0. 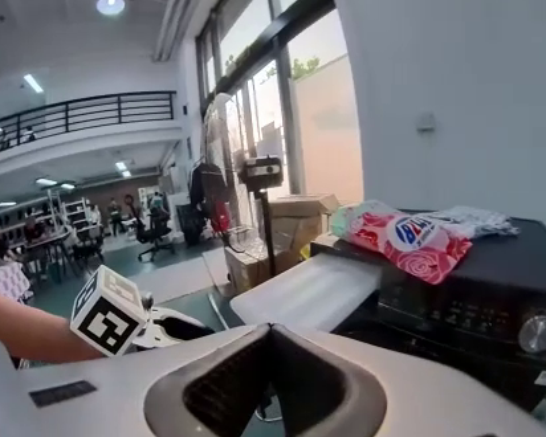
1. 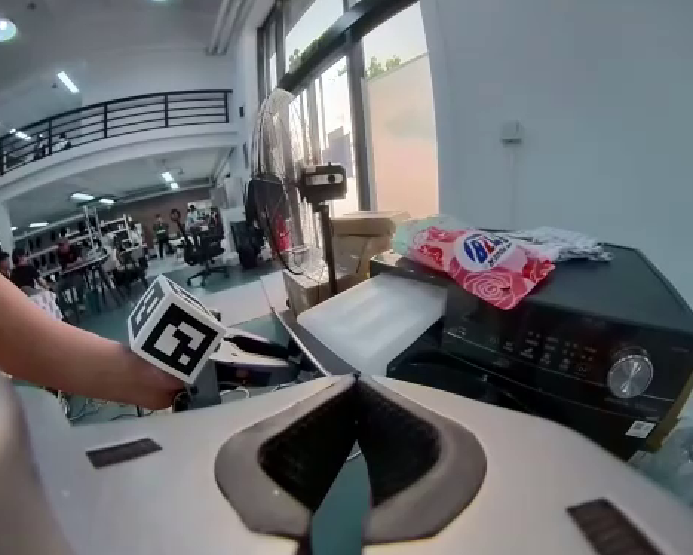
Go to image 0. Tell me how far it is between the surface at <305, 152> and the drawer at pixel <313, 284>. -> around 1.74 m
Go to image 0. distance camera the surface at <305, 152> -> around 1.93 m
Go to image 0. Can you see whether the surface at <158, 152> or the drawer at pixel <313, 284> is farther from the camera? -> the surface at <158, 152>
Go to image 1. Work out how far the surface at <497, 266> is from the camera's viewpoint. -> around 0.31 m
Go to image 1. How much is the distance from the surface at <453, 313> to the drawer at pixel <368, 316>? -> around 0.14 m
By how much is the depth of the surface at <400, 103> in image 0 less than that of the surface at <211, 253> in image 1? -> 2.24 m
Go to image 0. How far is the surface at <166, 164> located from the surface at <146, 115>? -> around 1.44 m
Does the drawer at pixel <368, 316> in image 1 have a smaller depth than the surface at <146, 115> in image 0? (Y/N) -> Y
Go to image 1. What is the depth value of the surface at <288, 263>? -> around 1.75 m
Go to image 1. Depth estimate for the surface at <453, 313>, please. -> around 0.35 m
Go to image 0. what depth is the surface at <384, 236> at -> around 0.36 m
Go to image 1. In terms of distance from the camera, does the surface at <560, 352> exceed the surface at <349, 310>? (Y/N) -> N
